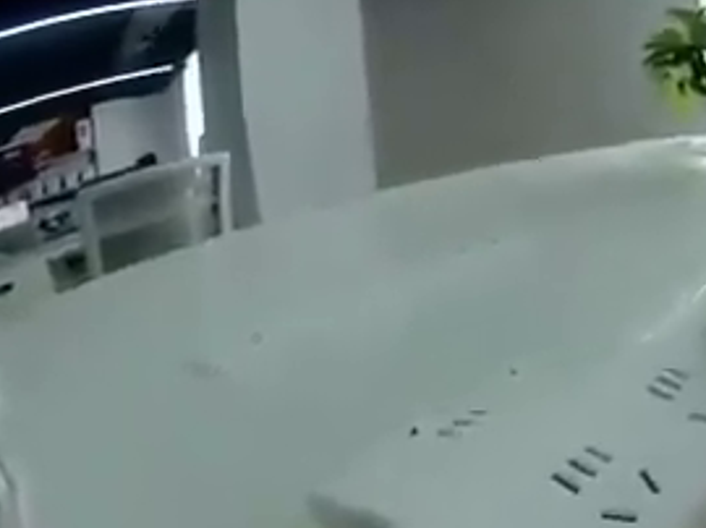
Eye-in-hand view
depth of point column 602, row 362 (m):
0.153
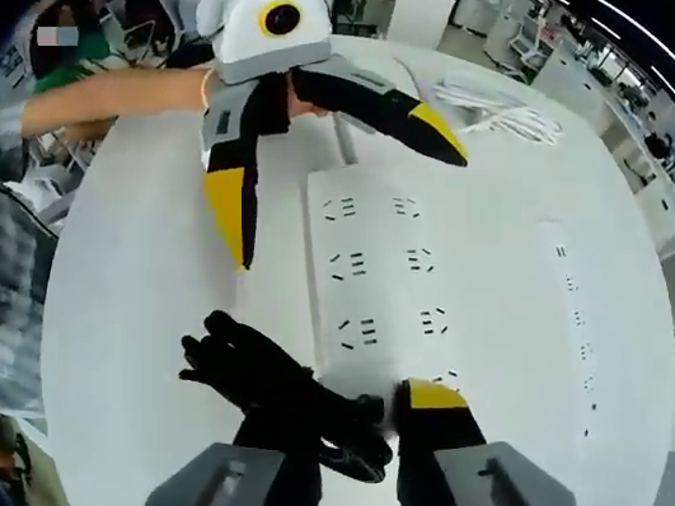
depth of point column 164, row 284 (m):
0.188
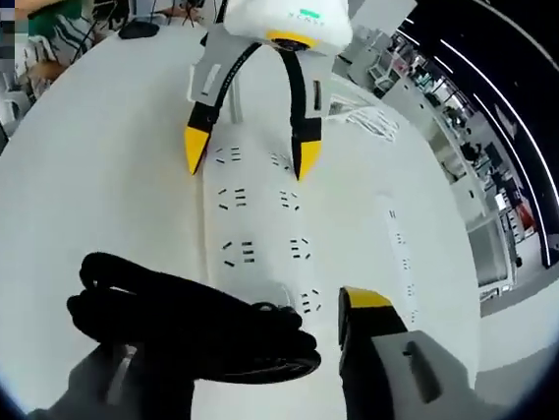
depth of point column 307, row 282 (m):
0.165
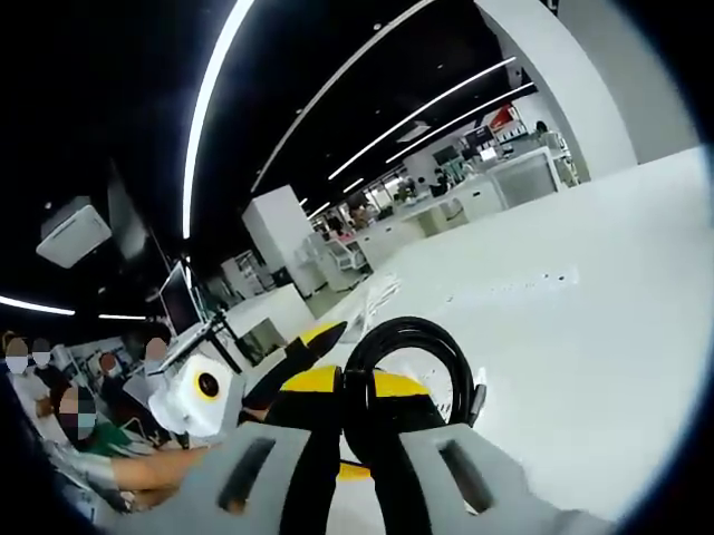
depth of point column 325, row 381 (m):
0.093
